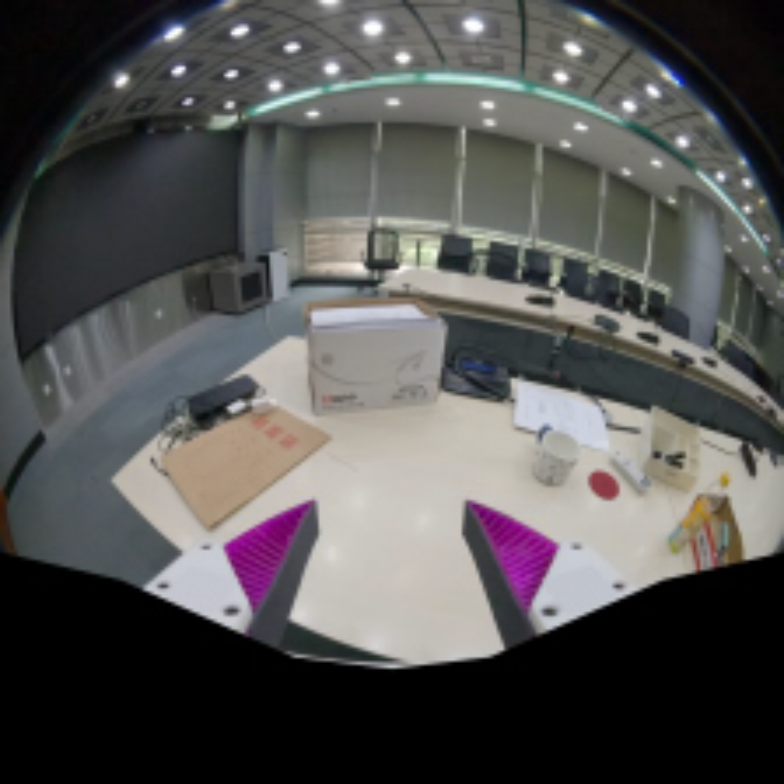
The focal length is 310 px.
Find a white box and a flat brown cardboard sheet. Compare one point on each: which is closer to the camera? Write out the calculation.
White box: at (376, 355), depth ≈ 67.9 cm
Flat brown cardboard sheet: at (246, 463), depth ≈ 56.9 cm
Compare the depths: 56.9 < 67.9
Closer: flat brown cardboard sheet
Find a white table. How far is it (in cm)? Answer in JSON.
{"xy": [386, 509], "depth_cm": 51.5}
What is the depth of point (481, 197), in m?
4.257
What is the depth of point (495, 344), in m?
2.273
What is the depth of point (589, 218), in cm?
402.5
